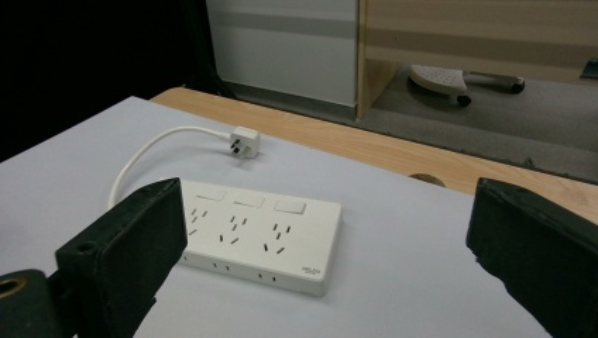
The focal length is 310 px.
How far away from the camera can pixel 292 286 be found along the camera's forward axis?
0.833ft

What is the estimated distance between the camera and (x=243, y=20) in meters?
1.591

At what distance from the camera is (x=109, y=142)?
1.561 ft

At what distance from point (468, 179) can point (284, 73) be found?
1.422 m

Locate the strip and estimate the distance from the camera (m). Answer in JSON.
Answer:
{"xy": [261, 235], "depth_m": 0.278}

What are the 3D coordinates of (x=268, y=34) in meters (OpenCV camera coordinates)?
(-0.152, -0.687, 1.562)

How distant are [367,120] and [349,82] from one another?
22.8 centimetres

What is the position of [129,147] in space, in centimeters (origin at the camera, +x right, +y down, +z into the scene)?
(-25.6, -3.3, 46.1)

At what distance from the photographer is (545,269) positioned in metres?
0.068

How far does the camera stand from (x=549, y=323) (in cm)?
6.8

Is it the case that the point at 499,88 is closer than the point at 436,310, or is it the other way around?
the point at 436,310

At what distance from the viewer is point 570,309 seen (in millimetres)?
63

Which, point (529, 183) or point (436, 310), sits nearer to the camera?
point (436, 310)

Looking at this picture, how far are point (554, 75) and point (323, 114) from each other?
0.962m

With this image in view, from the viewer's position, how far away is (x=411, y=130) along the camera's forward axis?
1493 mm

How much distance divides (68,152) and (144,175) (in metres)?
0.164

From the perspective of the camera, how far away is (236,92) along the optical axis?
1.911 m

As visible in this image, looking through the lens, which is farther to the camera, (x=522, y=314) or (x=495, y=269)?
(x=522, y=314)
